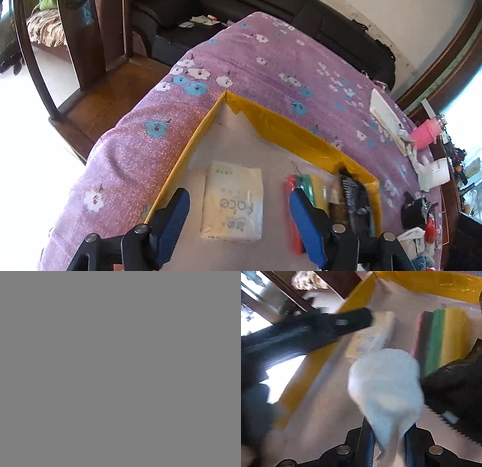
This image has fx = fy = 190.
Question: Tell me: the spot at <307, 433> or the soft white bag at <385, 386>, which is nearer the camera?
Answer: The soft white bag at <385, 386>.

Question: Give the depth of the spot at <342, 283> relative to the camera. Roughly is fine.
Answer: Approximately 70 centimeters.

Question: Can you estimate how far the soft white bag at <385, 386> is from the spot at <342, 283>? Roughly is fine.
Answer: Approximately 70 centimeters.

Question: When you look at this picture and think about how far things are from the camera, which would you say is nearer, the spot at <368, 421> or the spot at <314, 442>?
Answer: The spot at <368, 421>.

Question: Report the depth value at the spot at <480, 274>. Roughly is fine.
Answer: Approximately 17 centimeters.

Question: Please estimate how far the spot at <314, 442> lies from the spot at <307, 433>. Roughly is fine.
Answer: Approximately 2 centimeters.

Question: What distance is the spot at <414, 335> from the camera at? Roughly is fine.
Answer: Approximately 19 centimeters.

